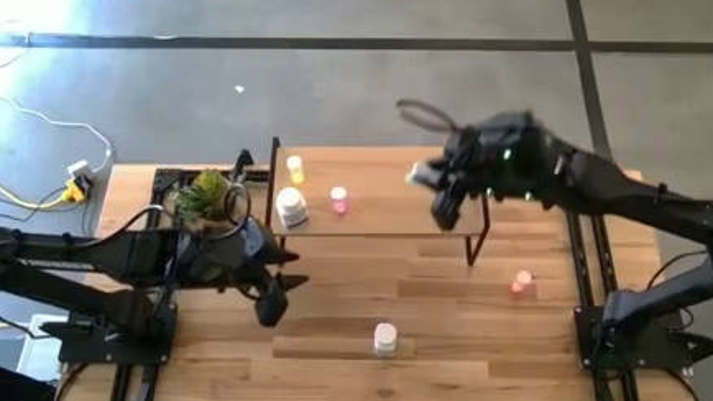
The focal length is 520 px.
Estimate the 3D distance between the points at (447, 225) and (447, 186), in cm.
6.3
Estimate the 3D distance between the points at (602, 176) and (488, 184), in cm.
14.8
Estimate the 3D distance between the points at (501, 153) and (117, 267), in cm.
52.1
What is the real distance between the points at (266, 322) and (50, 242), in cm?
30.9
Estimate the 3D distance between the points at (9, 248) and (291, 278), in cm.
38.2
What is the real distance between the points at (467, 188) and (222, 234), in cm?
35.4
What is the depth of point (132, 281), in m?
0.701
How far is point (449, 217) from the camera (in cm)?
74.7
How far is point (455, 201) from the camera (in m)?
0.753
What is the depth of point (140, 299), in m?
0.926
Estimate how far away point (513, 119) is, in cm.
66.5
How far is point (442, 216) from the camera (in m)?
0.739
